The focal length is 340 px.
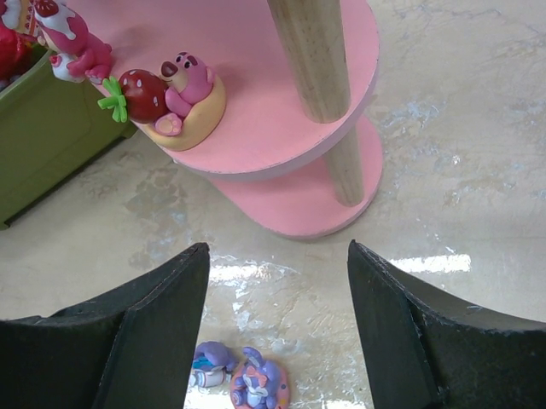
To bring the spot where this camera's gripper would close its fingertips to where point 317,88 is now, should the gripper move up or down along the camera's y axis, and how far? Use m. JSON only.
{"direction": "up", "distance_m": 0.082}

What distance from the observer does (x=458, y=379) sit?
6.0 cm

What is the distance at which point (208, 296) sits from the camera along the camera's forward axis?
1.305 ft

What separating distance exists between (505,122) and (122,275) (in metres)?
0.50

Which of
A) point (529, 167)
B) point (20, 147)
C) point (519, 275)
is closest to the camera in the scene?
point (519, 275)

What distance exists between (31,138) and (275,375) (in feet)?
1.33

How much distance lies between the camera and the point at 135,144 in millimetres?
507

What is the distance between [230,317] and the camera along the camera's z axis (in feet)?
1.26

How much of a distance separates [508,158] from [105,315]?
1.335 feet

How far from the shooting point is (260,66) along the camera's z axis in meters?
0.23

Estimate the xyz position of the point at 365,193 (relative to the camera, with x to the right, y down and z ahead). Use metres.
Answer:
(0.090, -0.017, 0.355)

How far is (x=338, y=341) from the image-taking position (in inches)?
13.55

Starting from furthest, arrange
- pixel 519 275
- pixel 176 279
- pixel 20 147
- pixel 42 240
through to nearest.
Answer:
pixel 42 240 > pixel 20 147 > pixel 519 275 > pixel 176 279

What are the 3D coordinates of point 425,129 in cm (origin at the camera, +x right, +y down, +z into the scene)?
(17.0, -9.4, 38.9)

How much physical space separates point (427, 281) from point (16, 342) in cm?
35.2

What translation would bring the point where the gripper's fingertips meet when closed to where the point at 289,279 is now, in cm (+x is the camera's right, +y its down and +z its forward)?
(1.2, 6.1, 22.8)

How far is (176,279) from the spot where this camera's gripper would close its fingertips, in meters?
0.06

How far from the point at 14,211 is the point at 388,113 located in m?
0.55

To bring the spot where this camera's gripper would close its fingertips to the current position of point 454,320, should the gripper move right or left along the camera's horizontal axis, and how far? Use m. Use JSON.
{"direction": "right", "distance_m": 0.035}

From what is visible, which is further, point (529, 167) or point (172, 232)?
point (172, 232)

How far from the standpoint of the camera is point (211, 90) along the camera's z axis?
21.6 cm

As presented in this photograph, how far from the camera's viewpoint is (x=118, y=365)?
0.219 feet

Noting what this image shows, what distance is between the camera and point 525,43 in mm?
390

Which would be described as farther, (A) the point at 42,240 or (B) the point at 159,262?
(A) the point at 42,240

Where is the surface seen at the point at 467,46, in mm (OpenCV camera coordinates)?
(230, -201, 408)

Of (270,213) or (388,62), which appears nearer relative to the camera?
(270,213)

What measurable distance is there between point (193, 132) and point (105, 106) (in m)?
0.05
